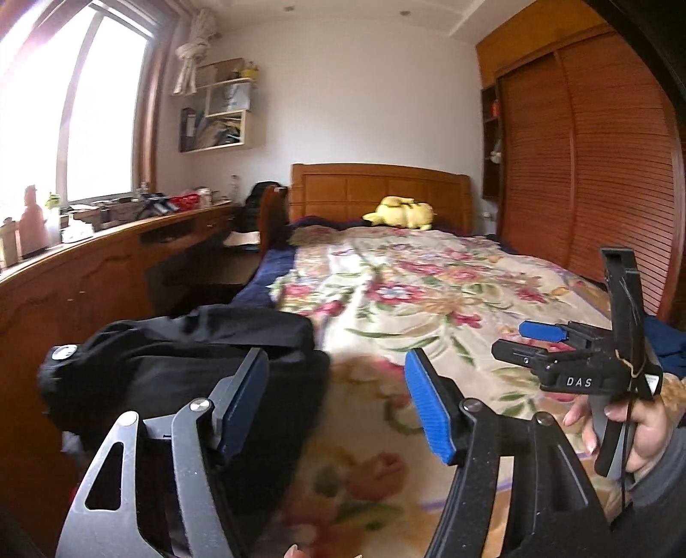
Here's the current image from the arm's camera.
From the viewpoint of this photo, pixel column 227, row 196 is 183.6 centimetres away.
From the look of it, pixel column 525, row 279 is 90.4 centimetres from the camera.
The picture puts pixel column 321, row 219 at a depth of 169.6 centimetres.
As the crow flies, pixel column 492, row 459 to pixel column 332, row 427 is 30.9 centimetres.
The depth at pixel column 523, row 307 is 66.6 centimetres.
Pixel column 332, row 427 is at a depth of 32.1 centimetres.
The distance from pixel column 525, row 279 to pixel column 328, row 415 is 100.6 centimetres.
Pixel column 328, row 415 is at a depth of 34.4 centimetres.
